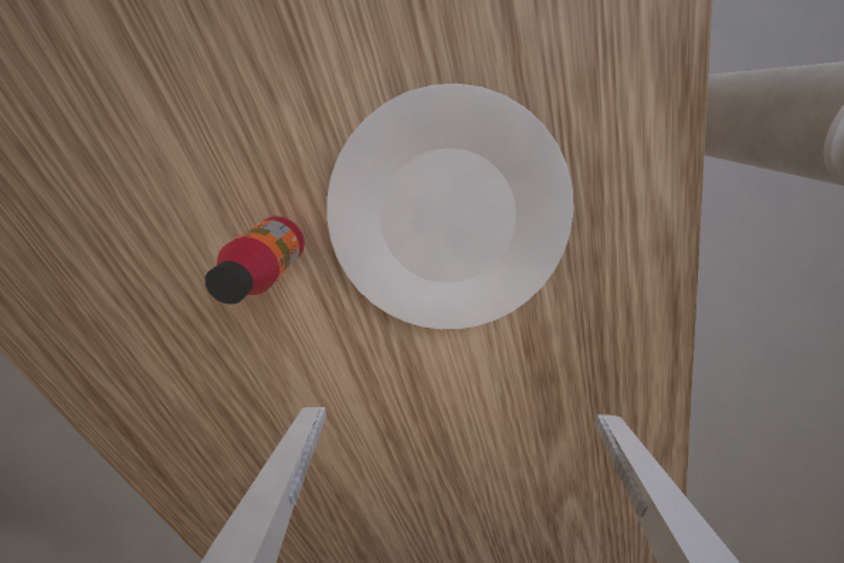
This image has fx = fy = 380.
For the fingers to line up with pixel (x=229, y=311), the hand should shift 234 millimeters left.
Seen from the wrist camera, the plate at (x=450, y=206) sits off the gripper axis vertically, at 9 millimeters up.
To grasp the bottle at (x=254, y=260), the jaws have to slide left.
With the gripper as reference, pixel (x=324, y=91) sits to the left.
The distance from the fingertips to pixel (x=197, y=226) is 356 millimeters.
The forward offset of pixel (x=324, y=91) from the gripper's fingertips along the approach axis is 259 millimeters.
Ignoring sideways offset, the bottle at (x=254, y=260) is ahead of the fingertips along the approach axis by 175 millimeters.
